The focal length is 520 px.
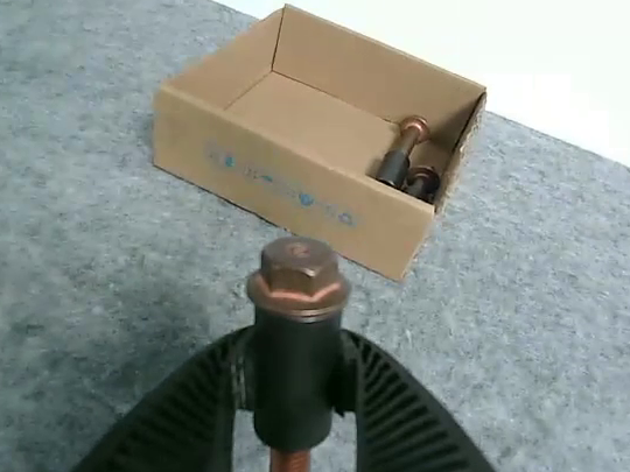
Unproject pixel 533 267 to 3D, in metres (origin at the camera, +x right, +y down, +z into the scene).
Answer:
(0.129, 0.019, 0.309)

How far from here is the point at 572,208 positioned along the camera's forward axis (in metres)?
0.363

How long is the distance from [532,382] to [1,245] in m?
0.251

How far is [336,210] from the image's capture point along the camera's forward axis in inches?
10.31

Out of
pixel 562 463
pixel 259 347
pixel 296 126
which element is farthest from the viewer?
pixel 296 126

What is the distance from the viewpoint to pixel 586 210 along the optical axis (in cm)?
36.6

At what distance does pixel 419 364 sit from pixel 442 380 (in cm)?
1.2

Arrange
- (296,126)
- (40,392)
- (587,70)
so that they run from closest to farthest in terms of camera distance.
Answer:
(40,392)
(296,126)
(587,70)

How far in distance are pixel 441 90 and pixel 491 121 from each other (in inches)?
3.52

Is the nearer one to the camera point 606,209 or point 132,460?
point 132,460

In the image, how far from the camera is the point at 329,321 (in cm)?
10.1

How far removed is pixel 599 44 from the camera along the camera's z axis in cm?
38.4

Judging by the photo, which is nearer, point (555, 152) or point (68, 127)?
point (68, 127)

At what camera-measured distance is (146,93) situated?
1.142 feet

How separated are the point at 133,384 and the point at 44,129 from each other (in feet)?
0.563

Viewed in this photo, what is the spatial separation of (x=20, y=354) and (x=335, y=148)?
0.714ft

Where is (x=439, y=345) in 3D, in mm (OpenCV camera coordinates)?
(60, 53, 251)

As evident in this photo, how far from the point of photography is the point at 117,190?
0.279m

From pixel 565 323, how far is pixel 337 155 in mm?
168

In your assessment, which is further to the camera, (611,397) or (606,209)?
(606,209)

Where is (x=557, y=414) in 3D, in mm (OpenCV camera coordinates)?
(110, 81, 238)

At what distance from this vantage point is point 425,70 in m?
0.355

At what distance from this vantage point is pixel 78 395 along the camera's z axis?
197 millimetres
